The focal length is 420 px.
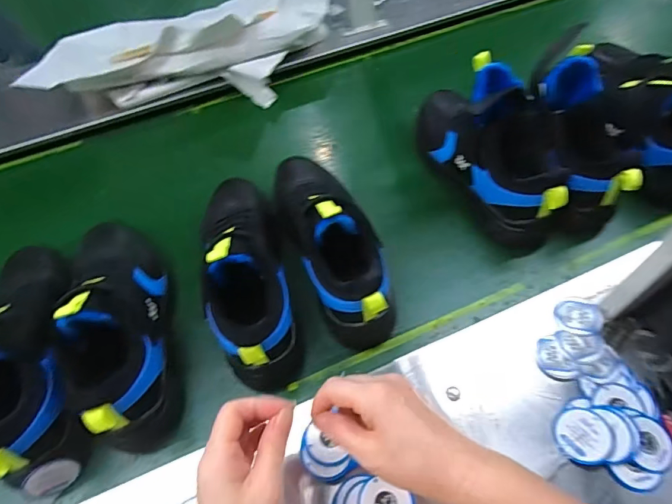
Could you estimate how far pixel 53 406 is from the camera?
0.41 metres

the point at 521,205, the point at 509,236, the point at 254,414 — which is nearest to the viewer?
the point at 254,414

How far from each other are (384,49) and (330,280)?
22.08 inches

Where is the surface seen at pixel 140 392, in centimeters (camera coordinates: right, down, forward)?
(-19.1, 13.7, 41.2)

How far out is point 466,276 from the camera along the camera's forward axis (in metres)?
0.54

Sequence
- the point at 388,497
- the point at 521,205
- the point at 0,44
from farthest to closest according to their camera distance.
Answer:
the point at 0,44 → the point at 521,205 → the point at 388,497

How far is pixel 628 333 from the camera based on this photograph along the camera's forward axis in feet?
1.50

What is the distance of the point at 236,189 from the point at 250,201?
0.03 meters

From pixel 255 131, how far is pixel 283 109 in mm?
67

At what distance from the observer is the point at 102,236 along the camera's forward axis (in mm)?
572

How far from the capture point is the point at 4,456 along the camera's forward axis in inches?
14.63

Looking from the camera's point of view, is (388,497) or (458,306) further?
(458,306)

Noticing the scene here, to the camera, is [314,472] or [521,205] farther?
[521,205]

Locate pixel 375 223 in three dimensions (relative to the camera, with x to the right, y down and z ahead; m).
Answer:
(0.055, -0.040, 0.594)

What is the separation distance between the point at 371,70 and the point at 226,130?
28.7cm

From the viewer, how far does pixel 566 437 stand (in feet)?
1.31

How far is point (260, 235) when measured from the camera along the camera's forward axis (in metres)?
0.48

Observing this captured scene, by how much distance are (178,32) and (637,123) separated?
2.233 feet

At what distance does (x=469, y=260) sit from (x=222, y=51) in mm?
525

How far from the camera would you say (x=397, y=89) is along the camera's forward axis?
29.13 inches

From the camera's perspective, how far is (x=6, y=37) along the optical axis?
169.3cm

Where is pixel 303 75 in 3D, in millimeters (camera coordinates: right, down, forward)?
(-60, -328, 782)
